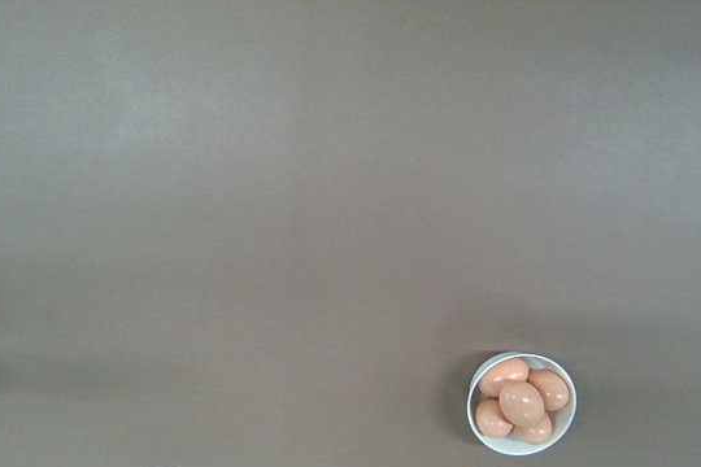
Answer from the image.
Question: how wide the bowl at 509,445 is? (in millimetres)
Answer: about 119 millimetres

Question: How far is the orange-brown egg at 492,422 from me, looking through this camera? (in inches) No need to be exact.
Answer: about 21 inches

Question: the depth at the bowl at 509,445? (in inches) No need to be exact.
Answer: about 22 inches

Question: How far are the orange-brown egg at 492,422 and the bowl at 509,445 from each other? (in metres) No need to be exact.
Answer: about 0.04 metres

